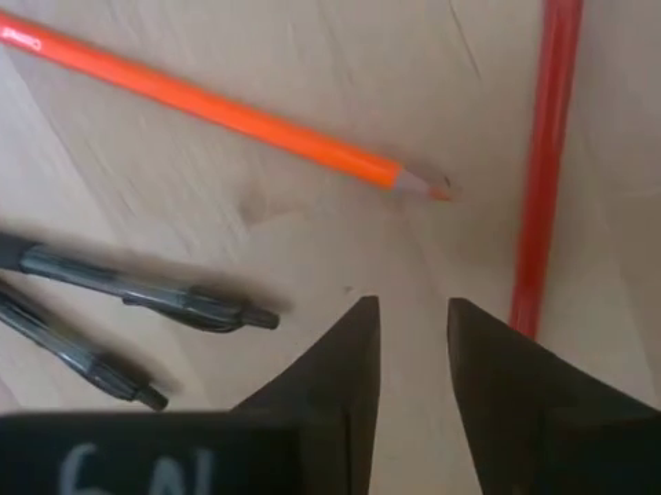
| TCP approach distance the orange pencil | 0.017 metres |
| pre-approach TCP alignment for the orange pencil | left 0.009 metres, then up 0.033 metres |
